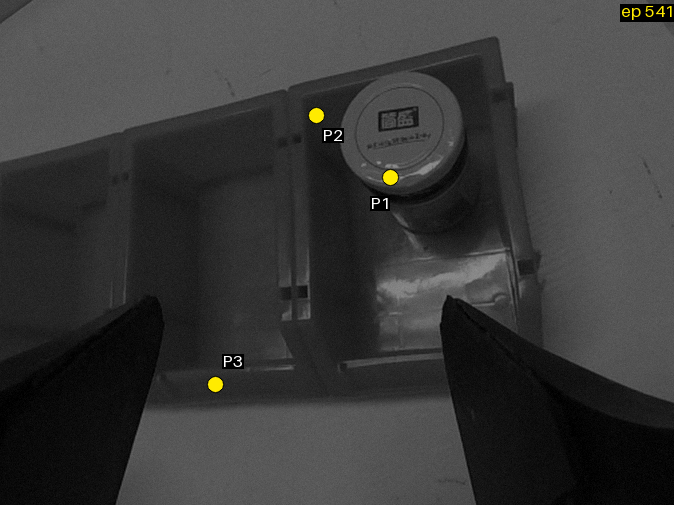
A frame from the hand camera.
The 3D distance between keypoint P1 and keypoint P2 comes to 8.2 cm.
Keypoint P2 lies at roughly 31.0 cm from the camera.
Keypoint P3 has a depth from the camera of 32.4 cm.
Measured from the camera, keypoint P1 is 25.3 cm away.
